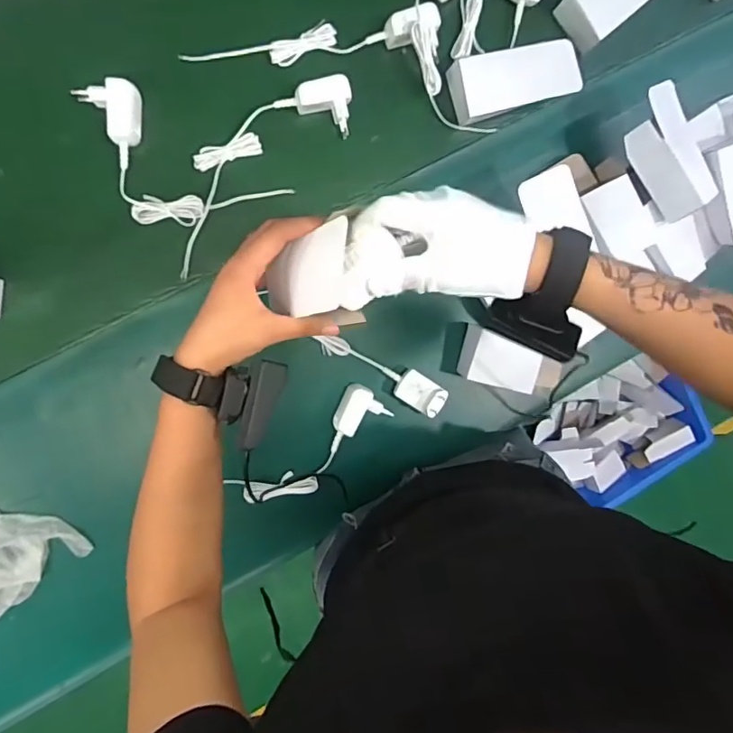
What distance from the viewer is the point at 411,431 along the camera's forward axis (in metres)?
0.661

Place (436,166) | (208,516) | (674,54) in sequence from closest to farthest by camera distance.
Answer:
(208,516) → (436,166) → (674,54)

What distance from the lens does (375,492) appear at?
661 millimetres

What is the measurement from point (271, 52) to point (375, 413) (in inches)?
16.82

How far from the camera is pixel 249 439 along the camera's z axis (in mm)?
393

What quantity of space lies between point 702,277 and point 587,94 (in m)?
0.272

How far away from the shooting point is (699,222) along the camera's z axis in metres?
0.670

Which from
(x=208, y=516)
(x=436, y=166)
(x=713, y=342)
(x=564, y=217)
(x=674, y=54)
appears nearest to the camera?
(x=713, y=342)

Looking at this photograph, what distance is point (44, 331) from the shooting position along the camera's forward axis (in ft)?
2.127

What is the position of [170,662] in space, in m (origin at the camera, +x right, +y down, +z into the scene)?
(-0.128, 0.193, 0.346)

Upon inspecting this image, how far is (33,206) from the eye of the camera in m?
0.621

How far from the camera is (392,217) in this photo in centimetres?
36.4

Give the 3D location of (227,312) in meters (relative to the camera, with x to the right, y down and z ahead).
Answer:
(-0.102, -0.039, 0.391)

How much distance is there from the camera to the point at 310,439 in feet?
2.170

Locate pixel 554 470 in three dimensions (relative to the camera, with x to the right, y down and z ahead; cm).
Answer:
(21.8, 12.1, 60.7)

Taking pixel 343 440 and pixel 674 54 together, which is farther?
pixel 674 54

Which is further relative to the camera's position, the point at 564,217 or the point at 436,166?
the point at 436,166

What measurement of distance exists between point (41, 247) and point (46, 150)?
0.110 metres

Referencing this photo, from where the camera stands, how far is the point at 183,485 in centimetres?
39.5

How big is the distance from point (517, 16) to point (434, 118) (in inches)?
6.30

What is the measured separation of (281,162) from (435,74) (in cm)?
20.3

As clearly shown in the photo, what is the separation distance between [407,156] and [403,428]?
0.329 m

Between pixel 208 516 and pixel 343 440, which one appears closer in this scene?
pixel 208 516
